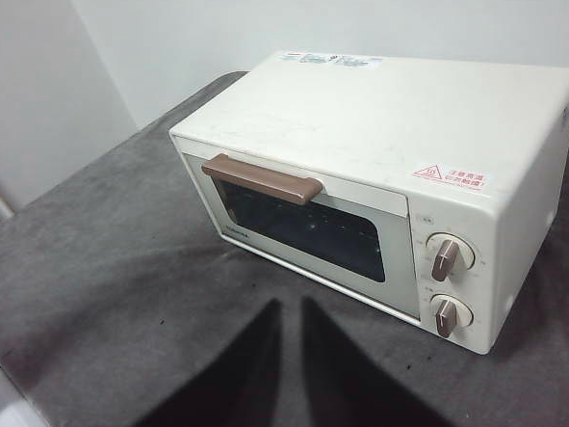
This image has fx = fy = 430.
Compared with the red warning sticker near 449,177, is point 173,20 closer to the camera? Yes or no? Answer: No
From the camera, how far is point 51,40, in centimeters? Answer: Roughly 138.6 cm
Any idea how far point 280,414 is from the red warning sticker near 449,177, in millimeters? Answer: Roughly 279 mm
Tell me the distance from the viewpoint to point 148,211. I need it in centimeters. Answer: Roughly 74.4 cm
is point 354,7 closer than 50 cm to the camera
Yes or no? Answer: No
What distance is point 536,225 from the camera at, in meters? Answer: Roughly 0.401 m
